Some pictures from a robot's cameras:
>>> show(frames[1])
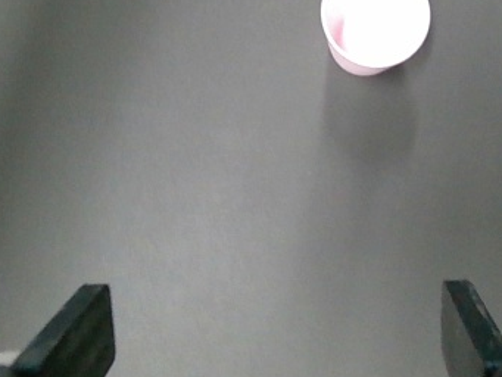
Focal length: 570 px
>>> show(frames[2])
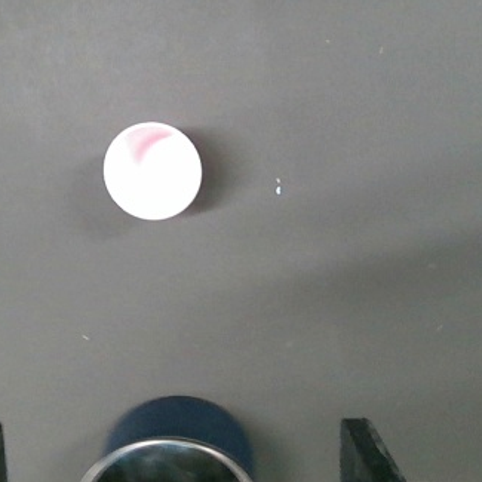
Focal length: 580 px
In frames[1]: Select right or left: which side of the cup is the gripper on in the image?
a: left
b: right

a

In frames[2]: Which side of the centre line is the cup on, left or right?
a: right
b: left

b

